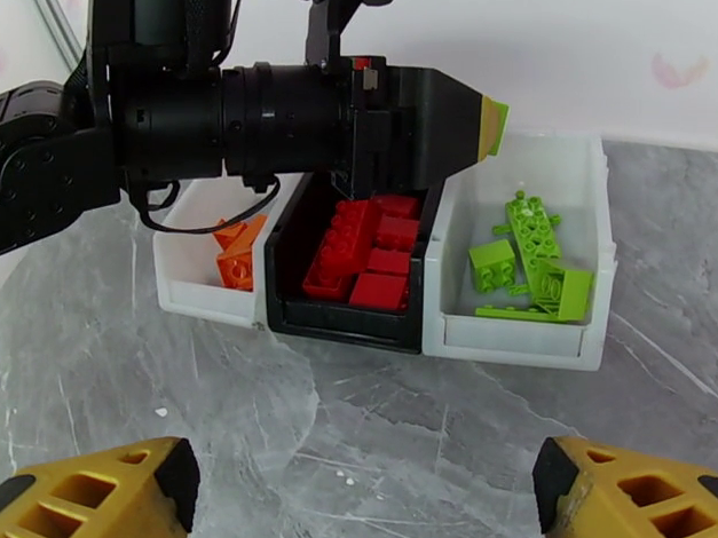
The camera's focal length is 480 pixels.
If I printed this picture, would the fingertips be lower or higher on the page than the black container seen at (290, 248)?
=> Lower
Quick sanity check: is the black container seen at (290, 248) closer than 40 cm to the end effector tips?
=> Yep
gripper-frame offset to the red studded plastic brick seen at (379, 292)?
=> Right by 1.2 cm, then down by 11.7 cm, then forward by 23.2 cm
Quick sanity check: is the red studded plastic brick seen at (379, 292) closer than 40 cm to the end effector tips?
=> Yep
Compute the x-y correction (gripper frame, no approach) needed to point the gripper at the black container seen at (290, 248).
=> Left by 5.6 cm, then down by 9.8 cm
